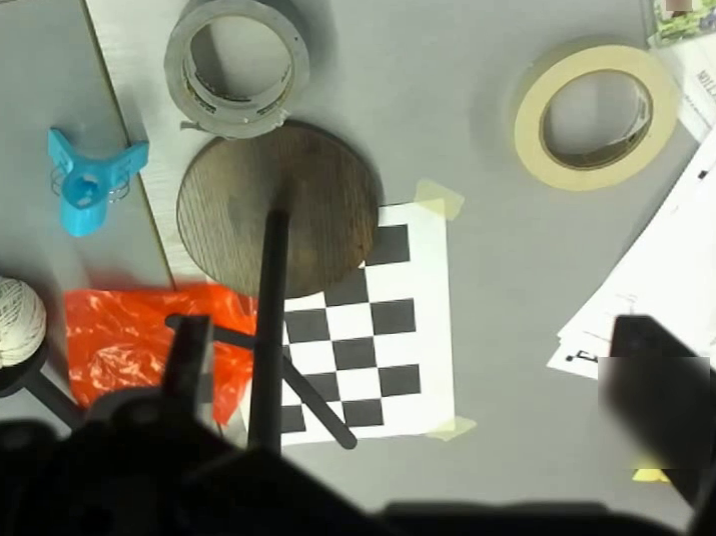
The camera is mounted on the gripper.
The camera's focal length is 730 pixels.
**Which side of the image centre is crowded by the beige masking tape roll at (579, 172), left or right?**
Right

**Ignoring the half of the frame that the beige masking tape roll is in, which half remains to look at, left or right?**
Left

